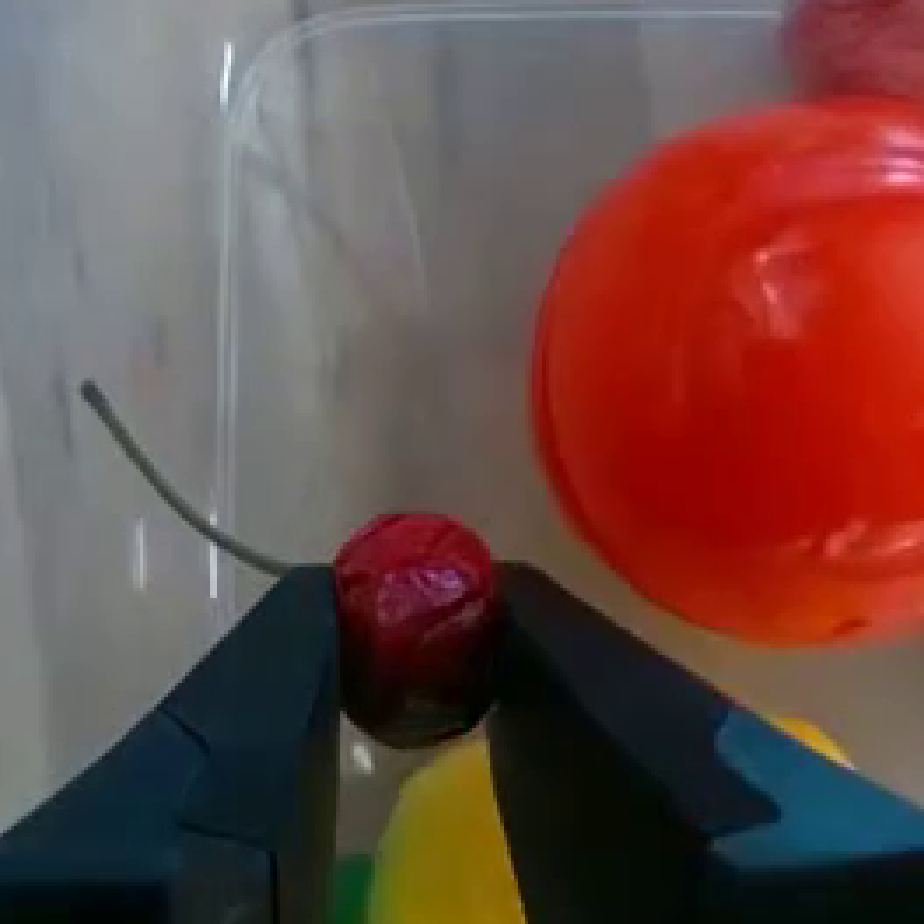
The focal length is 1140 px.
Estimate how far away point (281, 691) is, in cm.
7.8
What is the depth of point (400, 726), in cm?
10.0
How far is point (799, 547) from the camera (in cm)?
10.2
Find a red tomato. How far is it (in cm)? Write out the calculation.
Pixel: (834, 397)
Edge pixels: (786, 106), (874, 634)
Size in the image = √((874 − 786)² + (634 − 106)²) = 535 px
True size ≈ 5.0 cm
Depth = focal length × true size ÷ size in the image = 1140 × 5.0 ÷ 535 = 10.7 cm
